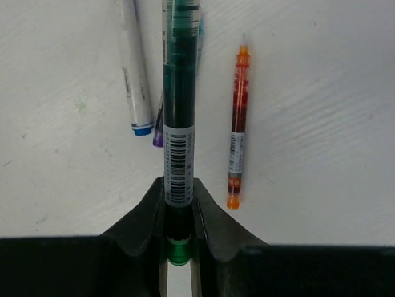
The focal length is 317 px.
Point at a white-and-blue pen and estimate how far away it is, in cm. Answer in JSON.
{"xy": [125, 37], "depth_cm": 21.2}
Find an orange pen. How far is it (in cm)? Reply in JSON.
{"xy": [239, 126], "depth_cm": 21.5}
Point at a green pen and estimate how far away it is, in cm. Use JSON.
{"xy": [180, 77], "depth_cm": 8.5}
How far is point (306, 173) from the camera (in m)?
0.221
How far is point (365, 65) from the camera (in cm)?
19.6
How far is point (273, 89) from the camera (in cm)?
21.1
